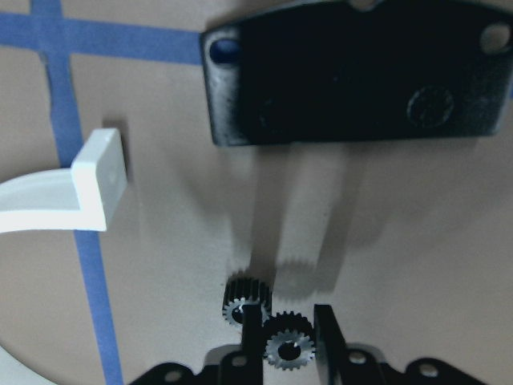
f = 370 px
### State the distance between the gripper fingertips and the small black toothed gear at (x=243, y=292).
I'd put it at 2.5 centimeters.

